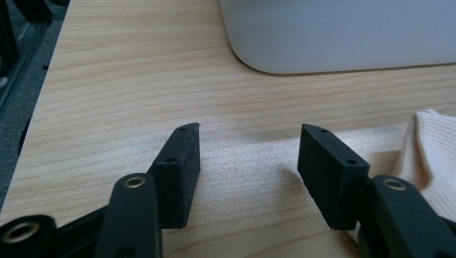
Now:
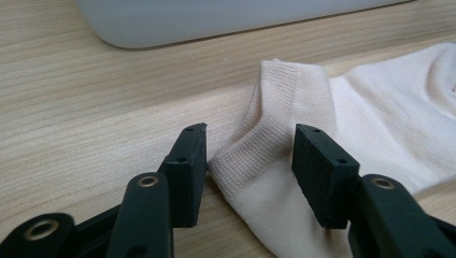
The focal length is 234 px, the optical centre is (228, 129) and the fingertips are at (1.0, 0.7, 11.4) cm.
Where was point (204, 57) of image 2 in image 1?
[342, 92]
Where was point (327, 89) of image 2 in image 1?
out of view
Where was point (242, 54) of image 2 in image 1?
[381, 94]
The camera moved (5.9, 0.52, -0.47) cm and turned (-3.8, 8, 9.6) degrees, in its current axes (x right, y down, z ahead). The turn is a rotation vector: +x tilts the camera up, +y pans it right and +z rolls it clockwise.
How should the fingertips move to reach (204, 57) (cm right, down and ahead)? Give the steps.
Match in image 1: (342, 92)
Lens distortion: small
Without the rotation = (342, 92) rotated by (3.8, -8, -9.6) degrees = (297, 63)
Disparity in x = 297 - 204 = 93 px
Pixels from centre = 297 - 228 = 69 px
Depth = (focal length × move right - pixels from centre × move ahead) / disparity = (234 × 5.9 - 69 × (-0.47)) / 93 = (1380.6 - (-32.43)) / 93 = 1413.03 / 93 = 15.2 cm
Right of the camera = (x - centre x) × depth / focal length = (204 - 228) × 15.2 / 234 = -1.6 cm
Down from the camera = (y - centre y) × depth / focal length = (57 - 129) × 15.2 / 234 = -4.7 cm
From the fingertips = (right, down, depth) - fingertips = (-1.6, -4.7, 15.2) - (1.0, 0.7, 11.4) = (-2.6, -5.4, 3.8) cm
Between the fingers? no
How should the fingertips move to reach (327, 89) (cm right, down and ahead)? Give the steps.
Match in image 1: out of view, so can't triangulate
Depth ≈ 11.8 cm
Right of the camera = (x - centre x) × depth / focal length = (327 - 228) × 11.8 / 234 = 5.0 cm
Down from the camera = (y - centre y) × depth / focal length = (89 - 129) × 11.8 / 234 = -2.0 cm
From the fingertips = (right, down, depth) - fingertips = (5.0, -2.0, 11.8) - (1.0, 0.7, 11.4) = (4.0, -2.7, 0.4) cm
Between the fingers? no
